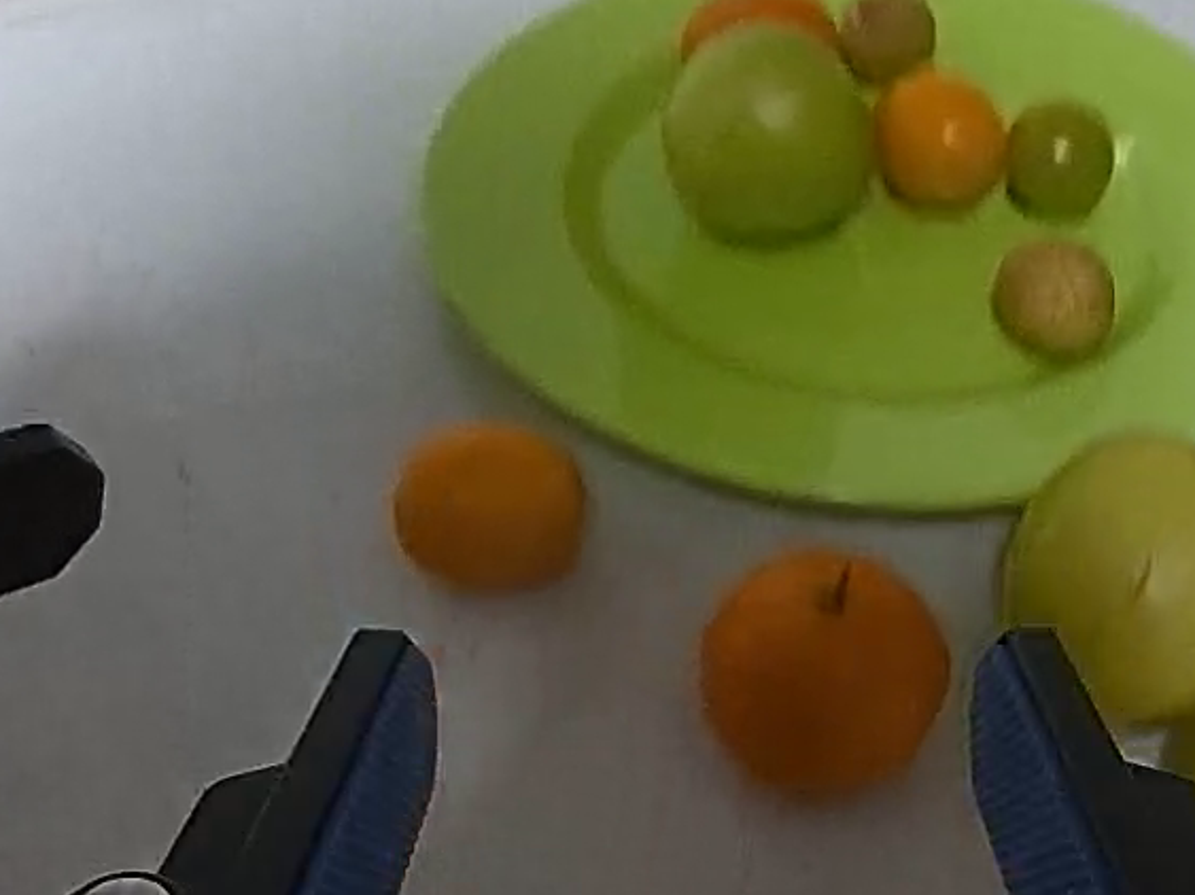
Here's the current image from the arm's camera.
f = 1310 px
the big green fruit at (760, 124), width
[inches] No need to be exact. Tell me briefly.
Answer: About 2 in across.
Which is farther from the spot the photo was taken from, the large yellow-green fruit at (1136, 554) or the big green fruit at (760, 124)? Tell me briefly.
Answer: The more distant is the big green fruit.
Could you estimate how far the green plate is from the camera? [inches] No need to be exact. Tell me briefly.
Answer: The camera is 11 in from the green plate.
